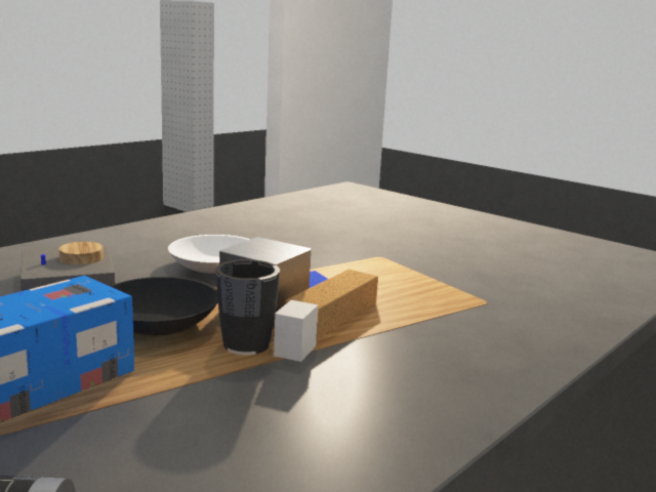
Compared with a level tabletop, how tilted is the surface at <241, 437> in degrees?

0

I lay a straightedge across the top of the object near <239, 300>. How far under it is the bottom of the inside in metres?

0.074

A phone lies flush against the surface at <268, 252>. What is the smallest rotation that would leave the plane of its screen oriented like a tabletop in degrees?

0

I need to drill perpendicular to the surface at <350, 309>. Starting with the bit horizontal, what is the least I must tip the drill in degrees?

0

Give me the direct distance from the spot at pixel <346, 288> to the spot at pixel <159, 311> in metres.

0.206

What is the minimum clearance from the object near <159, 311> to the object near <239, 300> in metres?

0.015

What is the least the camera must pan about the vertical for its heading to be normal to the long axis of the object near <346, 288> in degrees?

58

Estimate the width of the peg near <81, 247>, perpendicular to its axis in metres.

0.049

